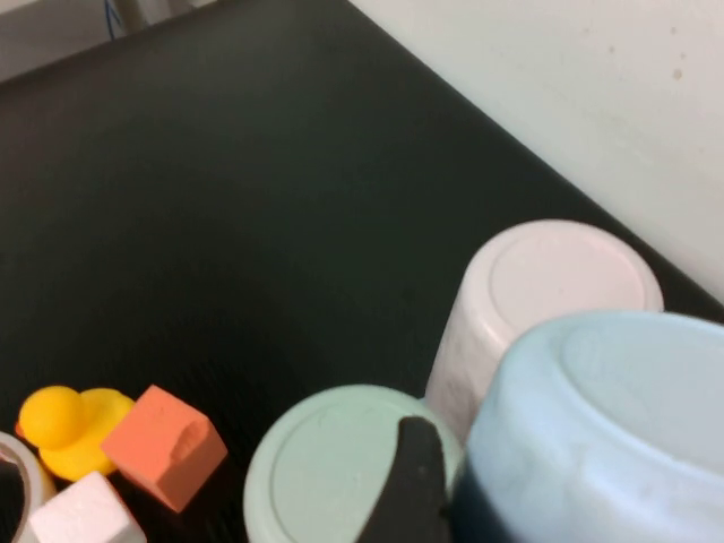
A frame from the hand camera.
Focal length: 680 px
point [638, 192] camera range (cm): 47
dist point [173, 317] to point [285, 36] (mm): 329
